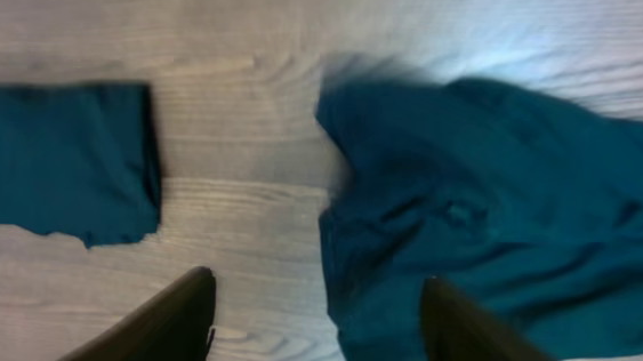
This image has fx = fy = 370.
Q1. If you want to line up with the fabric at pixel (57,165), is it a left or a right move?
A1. Left

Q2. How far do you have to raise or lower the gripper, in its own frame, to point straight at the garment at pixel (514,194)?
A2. 9.1 cm down

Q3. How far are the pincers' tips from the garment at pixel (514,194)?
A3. 26.5 cm

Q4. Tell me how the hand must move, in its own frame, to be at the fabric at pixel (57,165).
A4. 25.7 cm left, 9.4 cm down, 24.7 cm forward

